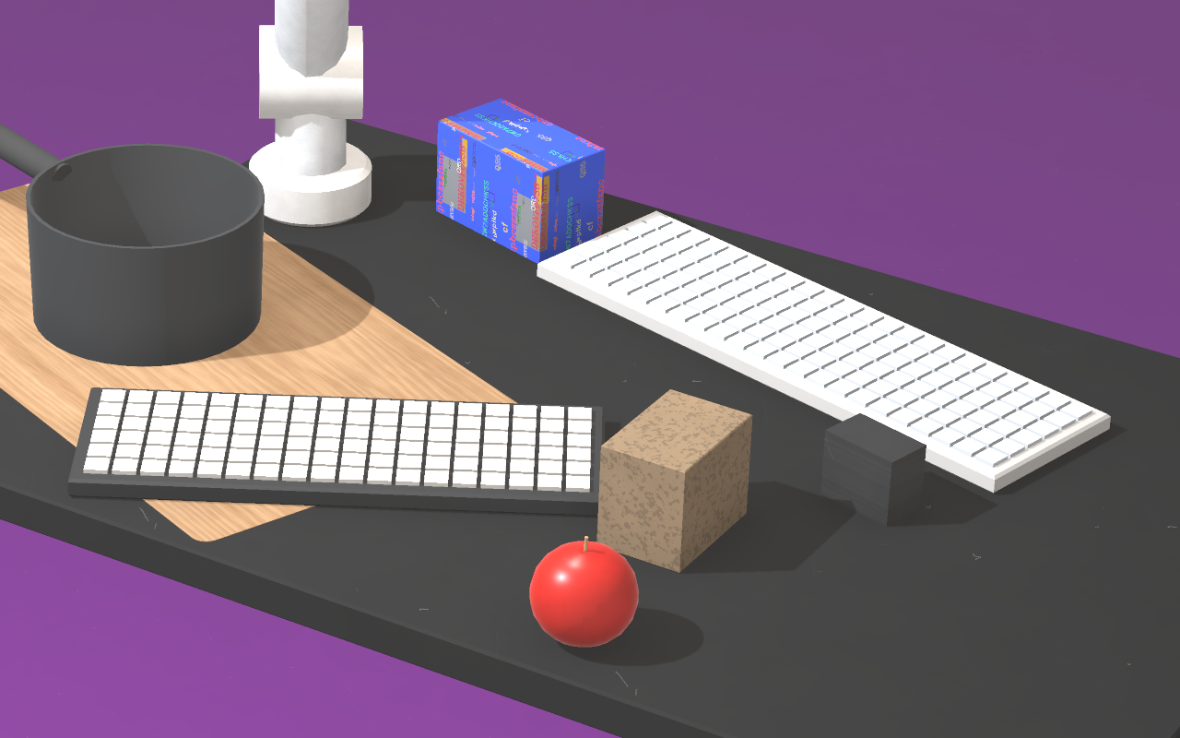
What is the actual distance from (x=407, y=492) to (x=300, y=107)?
0.445 metres

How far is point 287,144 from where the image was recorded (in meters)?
3.097

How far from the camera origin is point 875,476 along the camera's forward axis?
8.983ft

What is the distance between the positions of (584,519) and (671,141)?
8.025 feet

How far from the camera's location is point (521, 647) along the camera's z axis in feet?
8.524

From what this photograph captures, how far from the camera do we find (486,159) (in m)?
3.071

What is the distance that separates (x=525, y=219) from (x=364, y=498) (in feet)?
1.287

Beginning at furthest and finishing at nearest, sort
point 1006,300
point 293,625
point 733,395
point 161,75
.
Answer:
point 161,75 → point 1006,300 → point 293,625 → point 733,395

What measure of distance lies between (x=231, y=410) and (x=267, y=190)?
1.073ft

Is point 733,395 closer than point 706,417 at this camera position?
No

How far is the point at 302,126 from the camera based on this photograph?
3084mm

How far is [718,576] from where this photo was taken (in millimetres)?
2683

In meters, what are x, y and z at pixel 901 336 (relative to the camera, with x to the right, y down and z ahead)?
(0.224, -0.024, 2.950)

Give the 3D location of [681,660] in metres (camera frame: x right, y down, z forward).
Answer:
(0.058, 0.185, 2.591)

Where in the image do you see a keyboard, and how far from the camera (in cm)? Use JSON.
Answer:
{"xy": [339, 451], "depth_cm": 277.9}

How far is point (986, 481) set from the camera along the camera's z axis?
278.9 centimetres

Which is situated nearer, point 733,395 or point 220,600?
point 733,395

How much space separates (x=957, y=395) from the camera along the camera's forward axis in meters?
2.876
